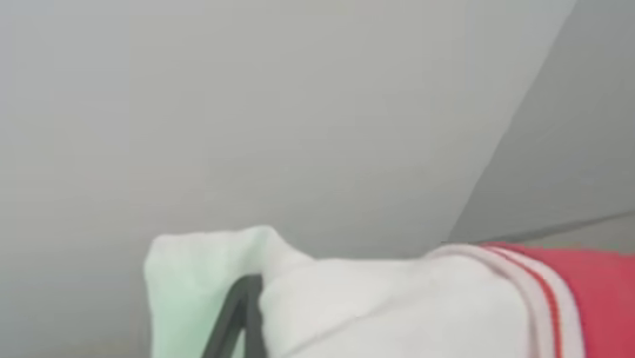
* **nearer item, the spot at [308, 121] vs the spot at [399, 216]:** spot at [308, 121]
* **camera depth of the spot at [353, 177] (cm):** 52.3
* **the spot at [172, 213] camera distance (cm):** 45.4
